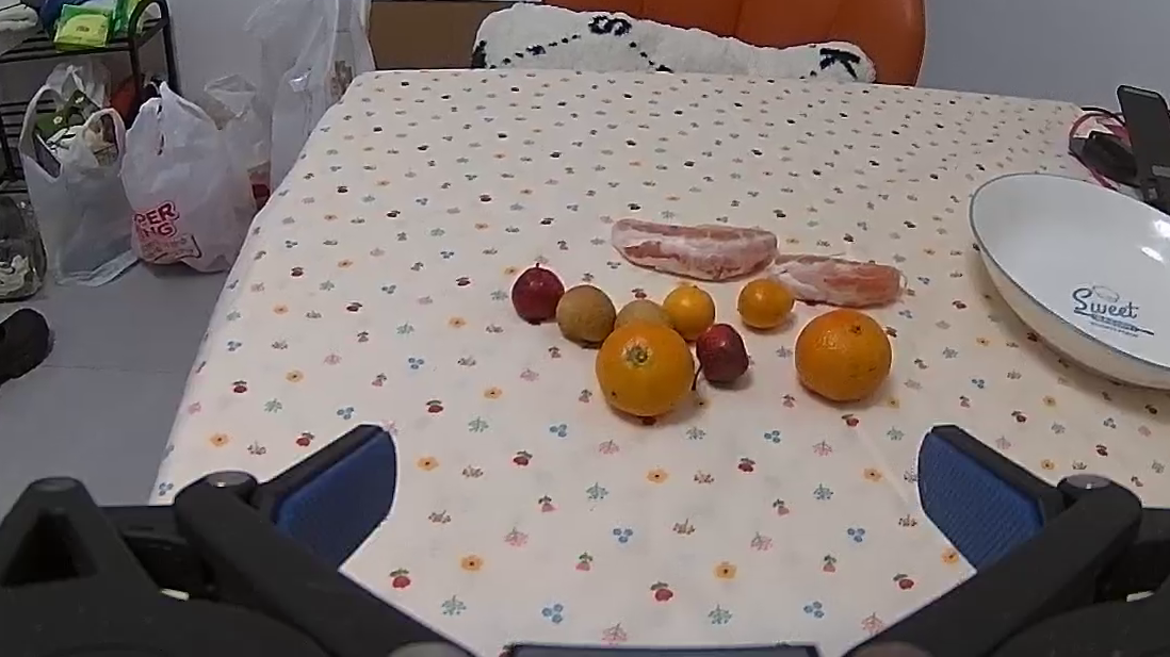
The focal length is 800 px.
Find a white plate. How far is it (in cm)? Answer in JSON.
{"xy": [1104, 275], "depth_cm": 45.2}
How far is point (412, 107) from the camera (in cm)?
55.7
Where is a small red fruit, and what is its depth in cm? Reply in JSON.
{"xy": [536, 294], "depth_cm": 36.3}
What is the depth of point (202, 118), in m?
1.33
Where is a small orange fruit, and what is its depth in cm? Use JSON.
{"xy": [843, 357], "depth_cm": 32.9}
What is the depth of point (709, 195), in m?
0.49
